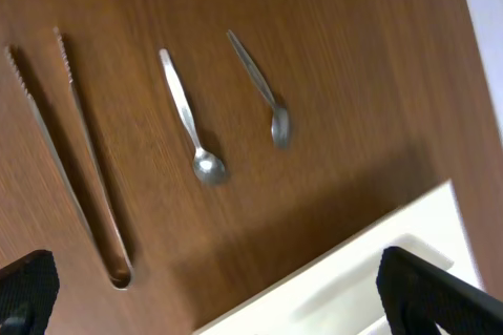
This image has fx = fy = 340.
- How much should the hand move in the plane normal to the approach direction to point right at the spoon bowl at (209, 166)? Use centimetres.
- Move the gripper 1.0 cm left and 8.6 cm down.
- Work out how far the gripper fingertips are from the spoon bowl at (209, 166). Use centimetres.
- Looks like 22.6 cm.
